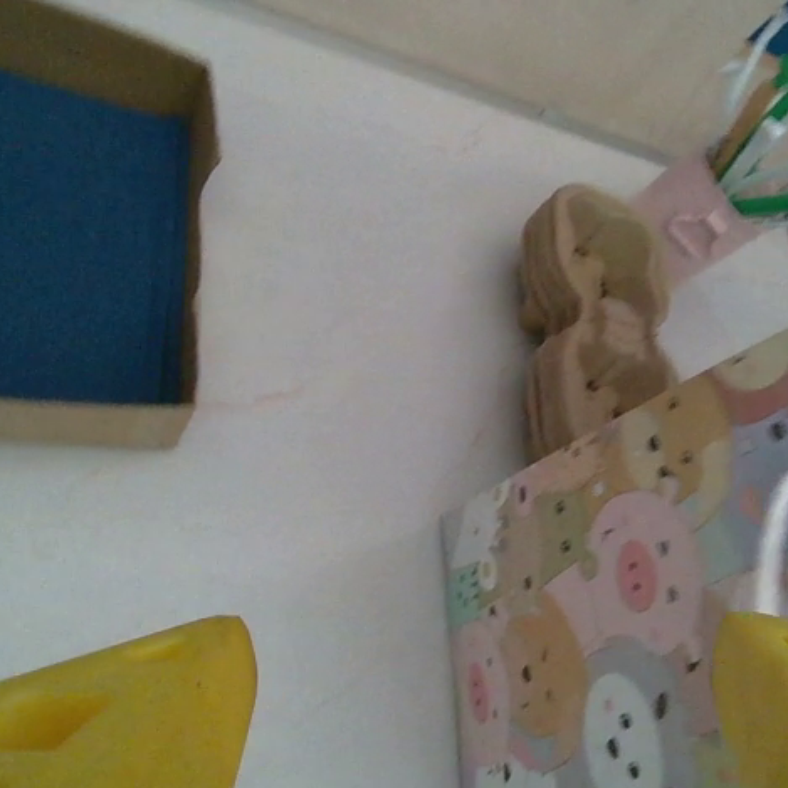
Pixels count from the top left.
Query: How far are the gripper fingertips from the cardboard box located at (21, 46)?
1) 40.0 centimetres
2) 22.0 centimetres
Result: 1)
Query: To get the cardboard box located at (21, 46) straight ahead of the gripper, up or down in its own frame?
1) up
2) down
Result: 1)
